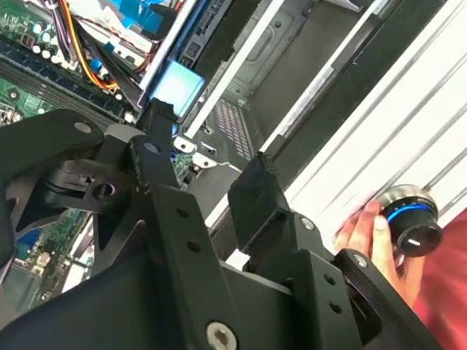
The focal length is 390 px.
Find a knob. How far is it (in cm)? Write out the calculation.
Pixel: (410, 211)
Edge pixels: (401, 185), (422, 255)
Size in the image = √((422 − 401)² + (255 − 185)²) = 73 px
Physical size ≈ 7.6 cm
Distance = focal length × physical size ÷ size in the image = 390 × 7.6 ÷ 73 = 40.6 cm
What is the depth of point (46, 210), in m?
0.10
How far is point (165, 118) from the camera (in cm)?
13.8
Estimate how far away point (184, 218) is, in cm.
8.5
